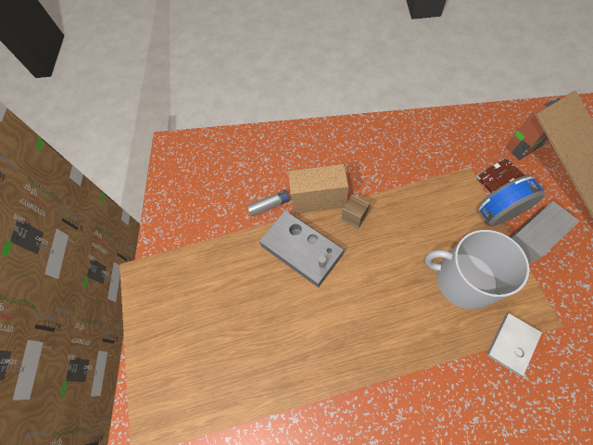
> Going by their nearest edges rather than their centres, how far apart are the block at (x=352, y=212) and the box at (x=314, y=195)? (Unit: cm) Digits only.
0.5
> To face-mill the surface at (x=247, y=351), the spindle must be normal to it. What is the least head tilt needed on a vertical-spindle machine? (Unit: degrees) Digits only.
0
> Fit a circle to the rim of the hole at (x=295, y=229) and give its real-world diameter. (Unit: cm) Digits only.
2.0
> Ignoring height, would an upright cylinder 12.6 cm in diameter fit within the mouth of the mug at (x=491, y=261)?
no
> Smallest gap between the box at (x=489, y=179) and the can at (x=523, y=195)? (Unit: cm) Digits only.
1.0
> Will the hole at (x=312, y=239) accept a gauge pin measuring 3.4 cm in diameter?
no
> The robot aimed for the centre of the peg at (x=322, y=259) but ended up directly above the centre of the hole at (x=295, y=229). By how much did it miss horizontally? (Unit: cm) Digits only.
7.1
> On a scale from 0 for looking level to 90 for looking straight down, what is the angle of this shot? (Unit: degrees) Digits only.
65
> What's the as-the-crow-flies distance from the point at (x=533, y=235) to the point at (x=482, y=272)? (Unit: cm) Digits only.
8.5
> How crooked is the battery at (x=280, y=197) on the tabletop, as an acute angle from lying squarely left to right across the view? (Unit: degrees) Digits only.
23
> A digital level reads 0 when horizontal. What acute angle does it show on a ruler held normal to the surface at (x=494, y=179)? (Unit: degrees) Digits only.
90
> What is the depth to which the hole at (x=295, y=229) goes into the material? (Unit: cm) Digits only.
2.0
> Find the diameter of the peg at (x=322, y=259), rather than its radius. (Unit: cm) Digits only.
1.1
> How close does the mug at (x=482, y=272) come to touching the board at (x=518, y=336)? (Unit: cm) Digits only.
2.4
